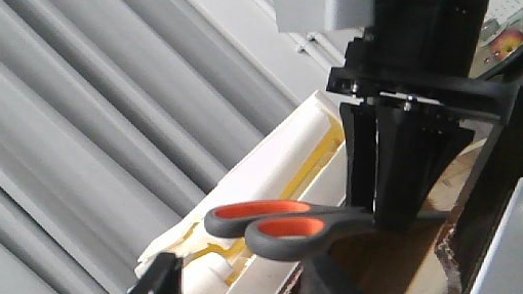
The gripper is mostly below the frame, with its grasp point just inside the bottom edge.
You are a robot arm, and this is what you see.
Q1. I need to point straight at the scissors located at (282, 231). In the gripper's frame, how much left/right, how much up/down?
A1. Right: 2.4 centimeters, down: 6.2 centimeters.

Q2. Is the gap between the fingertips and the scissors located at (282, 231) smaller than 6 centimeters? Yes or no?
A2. No.

